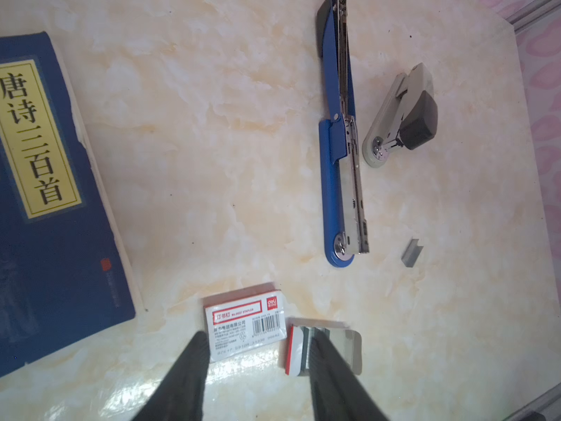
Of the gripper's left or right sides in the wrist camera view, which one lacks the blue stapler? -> left
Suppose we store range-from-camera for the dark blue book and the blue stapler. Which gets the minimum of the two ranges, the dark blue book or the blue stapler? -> the dark blue book
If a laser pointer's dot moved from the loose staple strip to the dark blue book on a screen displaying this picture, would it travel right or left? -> left
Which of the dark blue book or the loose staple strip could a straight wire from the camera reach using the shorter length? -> the dark blue book
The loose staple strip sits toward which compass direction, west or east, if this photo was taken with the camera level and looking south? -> west
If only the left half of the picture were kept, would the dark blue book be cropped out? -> no
